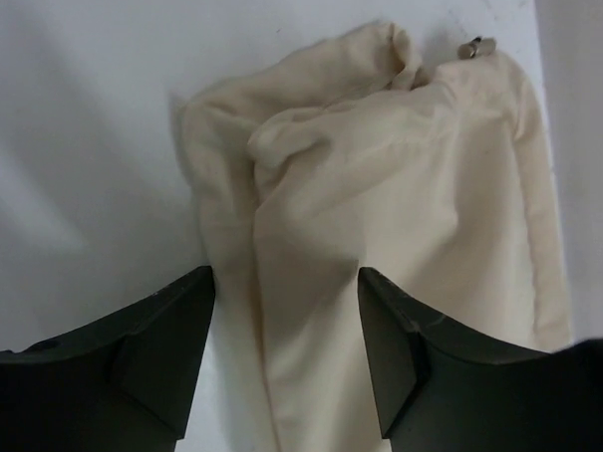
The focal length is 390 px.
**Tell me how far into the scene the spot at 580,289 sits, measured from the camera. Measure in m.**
0.437

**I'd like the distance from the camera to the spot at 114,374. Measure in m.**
0.072

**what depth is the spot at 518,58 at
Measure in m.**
0.285

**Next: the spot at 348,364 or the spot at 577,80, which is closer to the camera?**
spot at 348,364

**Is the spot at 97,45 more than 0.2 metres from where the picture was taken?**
No

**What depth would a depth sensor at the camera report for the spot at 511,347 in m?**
0.072

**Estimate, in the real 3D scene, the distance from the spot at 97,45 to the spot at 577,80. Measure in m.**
0.369

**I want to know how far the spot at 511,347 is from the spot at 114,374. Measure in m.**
0.075

